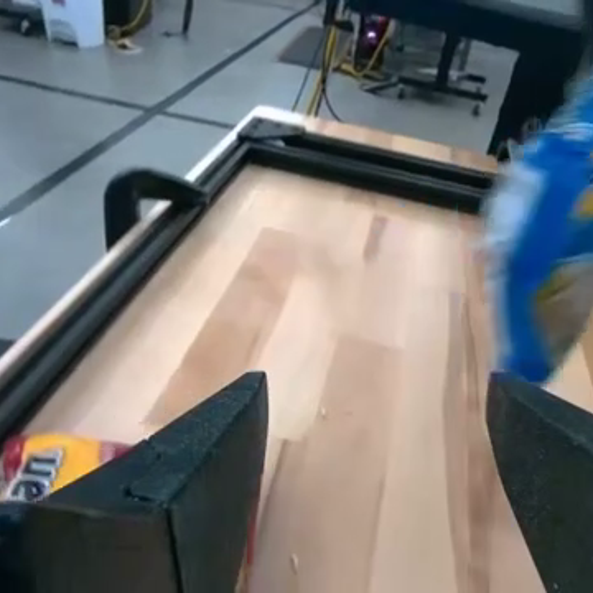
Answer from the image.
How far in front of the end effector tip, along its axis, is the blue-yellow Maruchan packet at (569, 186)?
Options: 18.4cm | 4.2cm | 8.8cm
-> 8.8cm
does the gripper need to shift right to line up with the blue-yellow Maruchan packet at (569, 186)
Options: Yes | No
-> Yes
